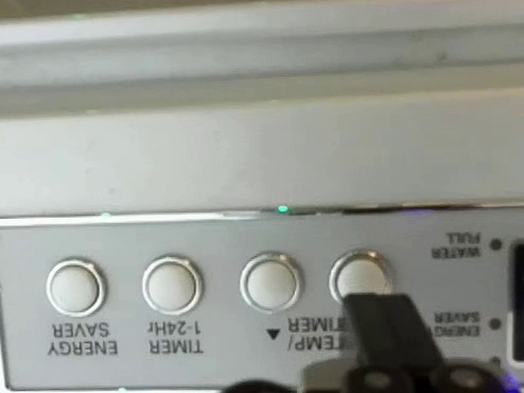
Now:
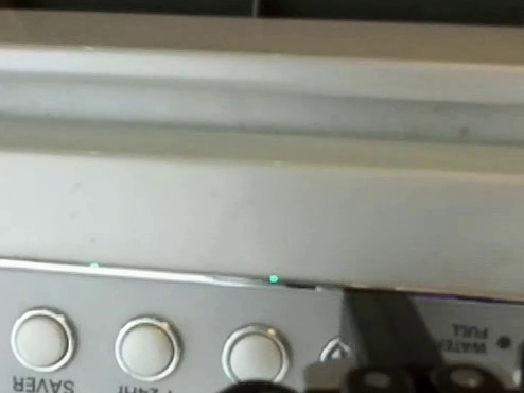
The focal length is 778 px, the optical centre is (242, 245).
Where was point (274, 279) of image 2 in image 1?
[282, 209]
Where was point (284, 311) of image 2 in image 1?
[293, 238]
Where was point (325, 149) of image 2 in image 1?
[315, 85]
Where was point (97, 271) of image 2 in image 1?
[117, 219]
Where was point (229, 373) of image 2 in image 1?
[248, 300]
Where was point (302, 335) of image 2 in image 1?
[312, 257]
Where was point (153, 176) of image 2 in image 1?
[160, 127]
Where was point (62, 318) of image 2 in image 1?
[91, 265]
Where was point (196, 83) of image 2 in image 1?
[190, 37]
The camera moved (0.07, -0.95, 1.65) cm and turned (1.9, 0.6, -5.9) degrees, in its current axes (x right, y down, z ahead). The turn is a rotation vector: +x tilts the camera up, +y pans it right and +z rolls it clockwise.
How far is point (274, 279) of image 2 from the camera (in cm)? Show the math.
Match in image 1: (282, 209)
Lens distortion: small
Corrected for the turn = (282, 209) rotated by (-1.9, -0.6, 5.9) degrees = (276, 239)
Shift in y = 239 - 279 = -40 px
Pixels from centre = 239 - 245 = -6 px
Depth = (focal length * move down - pixels from centre * move ahead) / shift = (778 * (-0.95) - (-6) * 1.65) / (-40) = (-739.1 - (-9.9)) / (-40) = -729.2 / (-40) = 18.2 cm
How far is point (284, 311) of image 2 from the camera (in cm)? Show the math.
Match in image 1: (293, 238)
Lens distortion: small
Corrected for the turn = (293, 238) rotated by (-1.9, -0.6, 5.9) degrees = (284, 269)
Shift in y = 269 - 311 = -42 px
Pixels from centre = 269 - 245 = 24 px
Depth = (focal length * move down - pixels from centre * move ahead) / shift = (778 * (-0.95) - 24 * 1.65) / (-42) = (-739.1 - 39.6) / (-42) = -778.7 / (-42) = 18.5 cm
